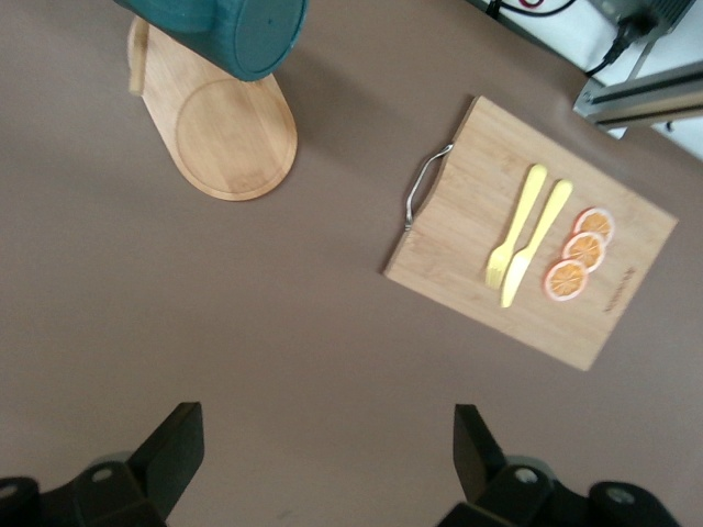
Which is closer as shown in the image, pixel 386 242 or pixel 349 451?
pixel 386 242

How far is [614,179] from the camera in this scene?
552 millimetres

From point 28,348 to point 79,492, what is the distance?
19.44 inches

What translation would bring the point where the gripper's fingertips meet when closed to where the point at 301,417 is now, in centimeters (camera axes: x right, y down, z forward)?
(-5.9, 13.3, 39.1)

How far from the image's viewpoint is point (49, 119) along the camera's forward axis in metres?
0.438

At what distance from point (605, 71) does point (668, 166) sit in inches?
6.15

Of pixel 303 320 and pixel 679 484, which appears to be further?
pixel 679 484

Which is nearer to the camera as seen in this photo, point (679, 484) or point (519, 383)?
point (519, 383)

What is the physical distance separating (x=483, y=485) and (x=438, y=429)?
1.681ft

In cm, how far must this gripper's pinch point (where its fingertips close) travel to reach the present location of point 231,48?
20.1

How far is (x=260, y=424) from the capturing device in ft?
1.797

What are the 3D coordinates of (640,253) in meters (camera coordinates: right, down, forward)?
(0.386, -0.021, 0.569)

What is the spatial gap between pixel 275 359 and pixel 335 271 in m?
0.134

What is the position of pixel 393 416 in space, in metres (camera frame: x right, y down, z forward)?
(0.053, 0.201, 0.577)

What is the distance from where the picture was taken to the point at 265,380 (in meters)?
0.536

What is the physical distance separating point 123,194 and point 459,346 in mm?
449

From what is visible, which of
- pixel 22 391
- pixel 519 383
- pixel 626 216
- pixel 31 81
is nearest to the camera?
pixel 31 81

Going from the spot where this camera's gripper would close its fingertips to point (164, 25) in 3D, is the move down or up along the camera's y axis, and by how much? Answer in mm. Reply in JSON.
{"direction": "up", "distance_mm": 185}

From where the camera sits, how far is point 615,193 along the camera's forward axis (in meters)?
0.543

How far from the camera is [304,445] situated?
56.4 cm

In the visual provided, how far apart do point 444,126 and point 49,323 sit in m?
0.509

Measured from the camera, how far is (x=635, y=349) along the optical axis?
61.7 cm

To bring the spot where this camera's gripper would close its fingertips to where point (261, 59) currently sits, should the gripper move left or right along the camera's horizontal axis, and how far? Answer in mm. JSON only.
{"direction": "left", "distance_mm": 46}

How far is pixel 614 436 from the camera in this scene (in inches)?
25.40

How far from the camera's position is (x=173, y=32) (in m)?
0.225

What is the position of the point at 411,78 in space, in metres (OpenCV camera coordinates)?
(0.065, -0.218, 0.488)

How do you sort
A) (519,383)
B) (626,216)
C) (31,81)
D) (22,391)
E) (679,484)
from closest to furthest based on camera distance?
1. (31,81)
2. (22,391)
3. (626,216)
4. (519,383)
5. (679,484)
